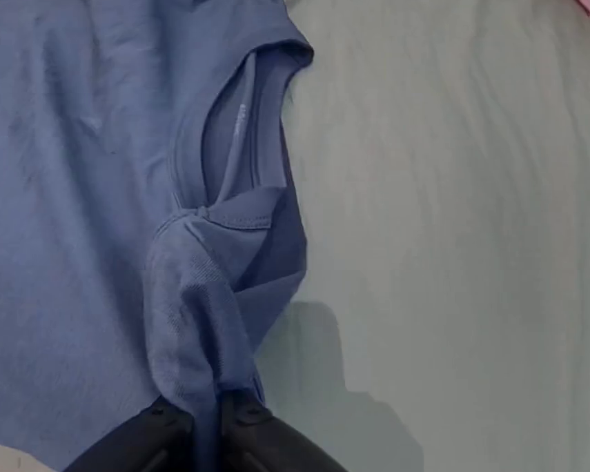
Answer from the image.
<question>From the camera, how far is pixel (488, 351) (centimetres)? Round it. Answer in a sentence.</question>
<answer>The z-distance from the camera to pixel (488, 351) is 20 cm.</answer>
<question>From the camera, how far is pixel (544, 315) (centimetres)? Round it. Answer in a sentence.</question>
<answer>The z-distance from the camera to pixel (544, 315) is 22 cm.</answer>
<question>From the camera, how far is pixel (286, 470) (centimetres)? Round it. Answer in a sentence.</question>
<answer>The z-distance from the camera to pixel (286, 470) is 7 cm.</answer>
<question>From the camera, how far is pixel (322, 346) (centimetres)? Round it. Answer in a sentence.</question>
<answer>The z-distance from the camera to pixel (322, 346) is 20 cm.</answer>
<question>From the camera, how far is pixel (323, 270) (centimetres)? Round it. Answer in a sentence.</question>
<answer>The z-distance from the camera to pixel (323, 270) is 21 cm.</answer>
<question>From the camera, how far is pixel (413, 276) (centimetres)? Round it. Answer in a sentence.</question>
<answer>The z-distance from the camera to pixel (413, 276) is 22 cm.</answer>
